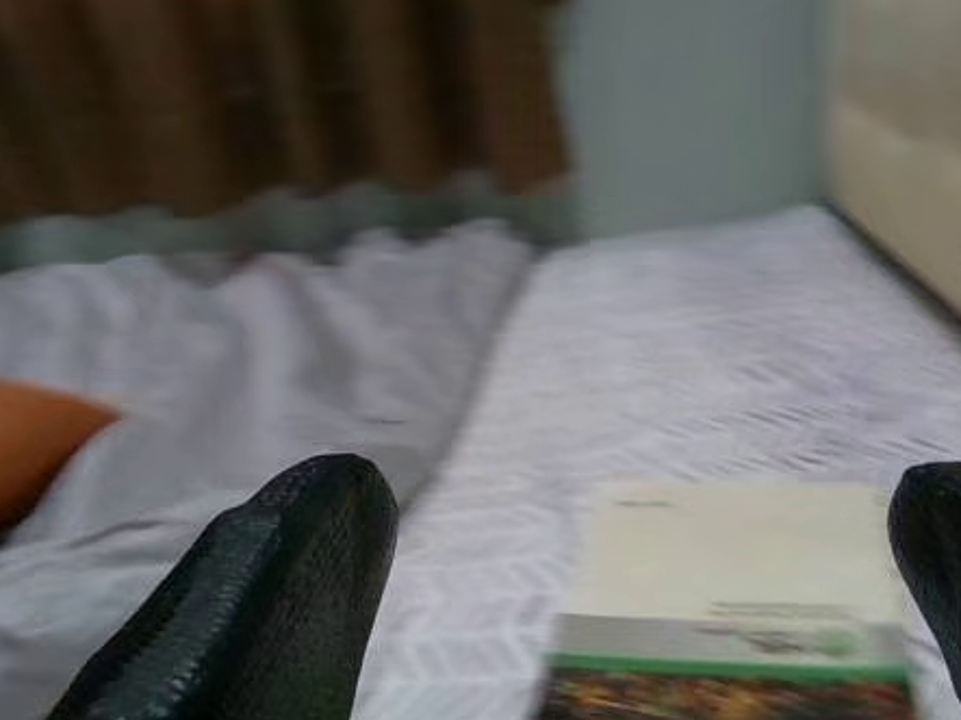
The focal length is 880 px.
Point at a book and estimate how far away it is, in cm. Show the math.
Pixel: (727, 699)
Endpoints: (552, 655), (908, 668)
Size in the image = √((908 − 552)² + (668 − 655)²) = 356 px
Actual size ≈ 19.5 cm
Depth = focal length × actual size / size in the image = 880 × 19.5 / 356 = 48.2 cm
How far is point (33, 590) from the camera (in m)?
0.511
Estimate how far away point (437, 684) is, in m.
0.501
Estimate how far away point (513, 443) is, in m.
0.754
